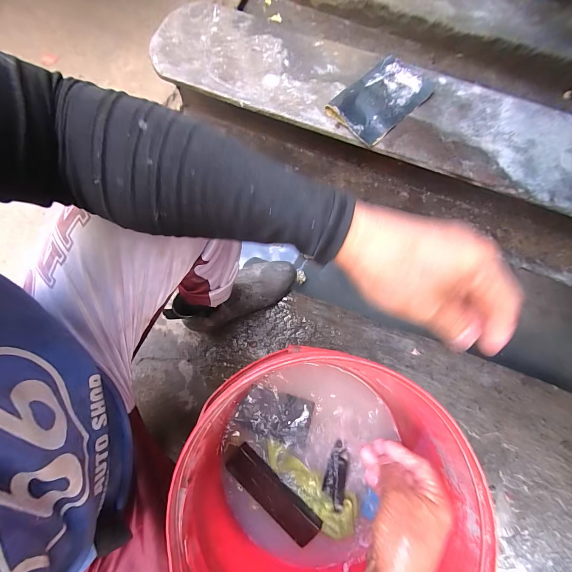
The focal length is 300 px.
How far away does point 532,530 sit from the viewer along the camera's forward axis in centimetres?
59.8

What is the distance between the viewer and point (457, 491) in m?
0.33

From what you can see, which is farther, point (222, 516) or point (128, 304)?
point (222, 516)

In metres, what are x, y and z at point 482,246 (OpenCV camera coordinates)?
(0.122, -0.025, 0.186)

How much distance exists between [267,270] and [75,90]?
503mm

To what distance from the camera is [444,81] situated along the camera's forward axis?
1.145ft

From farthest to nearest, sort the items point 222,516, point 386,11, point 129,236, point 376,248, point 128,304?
point 386,11 > point 222,516 > point 128,304 > point 129,236 > point 376,248

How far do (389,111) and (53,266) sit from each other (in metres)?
0.39

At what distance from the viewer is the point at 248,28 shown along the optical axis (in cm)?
35.8

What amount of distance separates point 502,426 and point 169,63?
0.87 metres

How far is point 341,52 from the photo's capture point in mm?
358

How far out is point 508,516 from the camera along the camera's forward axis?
0.61m

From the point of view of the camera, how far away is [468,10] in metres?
1.02

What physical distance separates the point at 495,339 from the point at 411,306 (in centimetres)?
7.7

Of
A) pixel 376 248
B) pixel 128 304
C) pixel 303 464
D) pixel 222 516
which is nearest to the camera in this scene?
pixel 376 248

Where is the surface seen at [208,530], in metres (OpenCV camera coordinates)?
(-0.091, 0.288, 0.353)

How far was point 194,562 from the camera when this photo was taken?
310mm

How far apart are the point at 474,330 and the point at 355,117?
0.25 meters

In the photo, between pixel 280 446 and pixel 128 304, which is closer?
pixel 128 304

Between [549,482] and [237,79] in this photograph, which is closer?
[237,79]

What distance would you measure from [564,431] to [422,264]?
0.77 m

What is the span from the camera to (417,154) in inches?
12.65

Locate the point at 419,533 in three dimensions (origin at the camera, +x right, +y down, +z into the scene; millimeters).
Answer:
(121, 224, 272)
